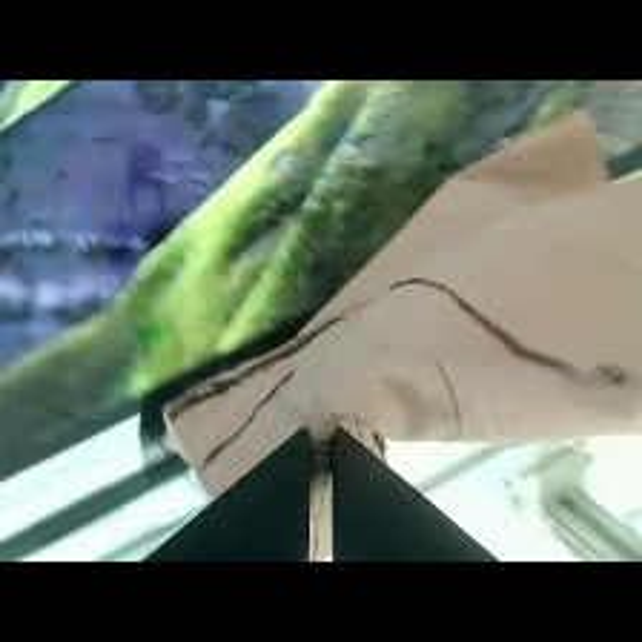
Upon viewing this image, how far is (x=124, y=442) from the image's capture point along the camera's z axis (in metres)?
0.49

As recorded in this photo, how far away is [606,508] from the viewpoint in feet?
1.91

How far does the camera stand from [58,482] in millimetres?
487

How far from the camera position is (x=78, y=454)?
1.590ft

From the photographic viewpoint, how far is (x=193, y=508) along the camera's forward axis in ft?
1.68

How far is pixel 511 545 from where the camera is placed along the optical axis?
574 millimetres

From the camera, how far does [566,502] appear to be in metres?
0.57
